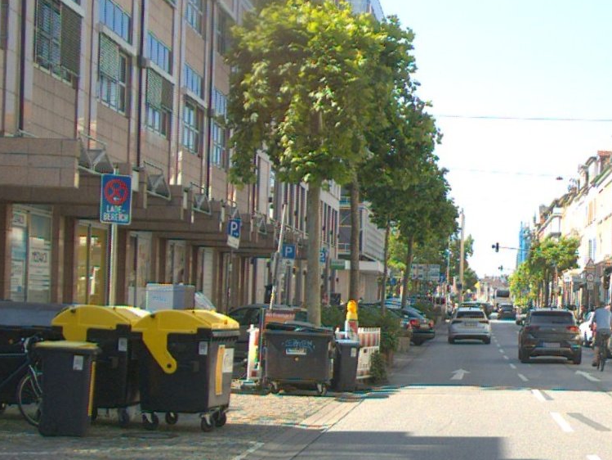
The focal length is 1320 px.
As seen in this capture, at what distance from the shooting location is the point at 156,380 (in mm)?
16868

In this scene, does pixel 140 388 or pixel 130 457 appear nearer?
pixel 130 457

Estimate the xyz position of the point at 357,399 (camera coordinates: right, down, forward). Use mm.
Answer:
(876, 2776, 22726)

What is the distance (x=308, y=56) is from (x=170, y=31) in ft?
73.5

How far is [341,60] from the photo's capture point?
25.9 m

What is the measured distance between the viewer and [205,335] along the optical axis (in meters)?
16.8

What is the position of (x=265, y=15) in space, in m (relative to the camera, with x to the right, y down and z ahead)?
(-0.76, -4.01, 26.73)

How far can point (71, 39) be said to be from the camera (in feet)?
120

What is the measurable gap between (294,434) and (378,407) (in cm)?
421

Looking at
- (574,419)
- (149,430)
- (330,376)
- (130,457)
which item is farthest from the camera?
(330,376)

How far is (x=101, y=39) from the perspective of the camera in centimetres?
3934

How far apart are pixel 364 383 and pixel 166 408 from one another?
915 centimetres

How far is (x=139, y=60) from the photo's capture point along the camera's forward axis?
43.4 m

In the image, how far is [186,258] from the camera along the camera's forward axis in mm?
53241

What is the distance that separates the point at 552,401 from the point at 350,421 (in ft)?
15.3

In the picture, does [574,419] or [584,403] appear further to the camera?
[584,403]

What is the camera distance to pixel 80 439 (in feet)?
51.1

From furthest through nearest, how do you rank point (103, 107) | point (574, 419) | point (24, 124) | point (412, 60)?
point (103, 107), point (24, 124), point (412, 60), point (574, 419)

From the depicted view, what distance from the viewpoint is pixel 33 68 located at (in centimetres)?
3393

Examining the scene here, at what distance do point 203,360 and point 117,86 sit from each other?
2545 centimetres

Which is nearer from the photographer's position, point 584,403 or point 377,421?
point 377,421

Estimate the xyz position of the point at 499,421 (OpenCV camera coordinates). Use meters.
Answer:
(2.65, 2.52, 17.98)

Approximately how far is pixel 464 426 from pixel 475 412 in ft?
7.42
